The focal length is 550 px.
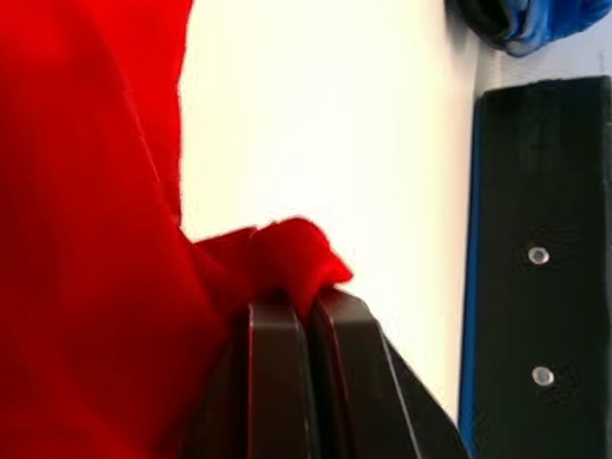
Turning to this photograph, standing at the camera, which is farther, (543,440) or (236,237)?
(543,440)

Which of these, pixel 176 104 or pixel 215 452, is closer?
pixel 215 452

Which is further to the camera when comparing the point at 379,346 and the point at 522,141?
the point at 522,141

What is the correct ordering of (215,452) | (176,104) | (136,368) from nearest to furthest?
(215,452) → (136,368) → (176,104)

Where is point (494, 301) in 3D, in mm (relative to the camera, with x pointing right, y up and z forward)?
(139, -53, 417)

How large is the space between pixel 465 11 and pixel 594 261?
0.196 metres

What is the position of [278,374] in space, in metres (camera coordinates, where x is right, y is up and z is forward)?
(-0.003, -0.017, 0.066)

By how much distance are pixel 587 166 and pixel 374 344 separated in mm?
395

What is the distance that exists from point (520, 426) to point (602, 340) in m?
0.081

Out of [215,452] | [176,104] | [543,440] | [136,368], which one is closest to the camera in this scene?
[215,452]

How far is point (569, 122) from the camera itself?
42.5 cm

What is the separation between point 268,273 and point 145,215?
0.074 ft

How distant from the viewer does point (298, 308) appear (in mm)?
80

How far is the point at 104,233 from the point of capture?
0.087 meters

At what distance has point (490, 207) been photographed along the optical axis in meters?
0.435

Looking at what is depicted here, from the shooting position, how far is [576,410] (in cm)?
38.1

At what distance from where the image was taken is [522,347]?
0.402 meters

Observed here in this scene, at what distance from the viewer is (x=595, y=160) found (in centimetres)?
41.0

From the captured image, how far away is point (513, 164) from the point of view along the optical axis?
43.6cm

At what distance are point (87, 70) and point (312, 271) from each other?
0.186 ft

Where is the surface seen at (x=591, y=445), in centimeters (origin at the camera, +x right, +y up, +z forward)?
(19.0, -14.5, 37.5)

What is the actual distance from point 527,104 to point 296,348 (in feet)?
1.399

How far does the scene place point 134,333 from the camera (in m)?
0.085
